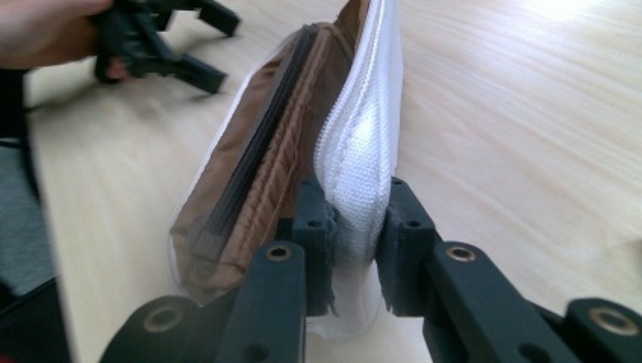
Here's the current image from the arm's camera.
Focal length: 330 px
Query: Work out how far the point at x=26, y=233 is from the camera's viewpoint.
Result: About 1122 millimetres.
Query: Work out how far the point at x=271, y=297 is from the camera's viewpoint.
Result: About 57 millimetres.
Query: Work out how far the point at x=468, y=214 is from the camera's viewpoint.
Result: About 191 millimetres.
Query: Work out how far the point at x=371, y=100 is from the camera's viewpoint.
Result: About 94 millimetres.
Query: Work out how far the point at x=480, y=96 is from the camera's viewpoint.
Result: About 244 millimetres.
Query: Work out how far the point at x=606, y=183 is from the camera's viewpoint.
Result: About 187 millimetres.
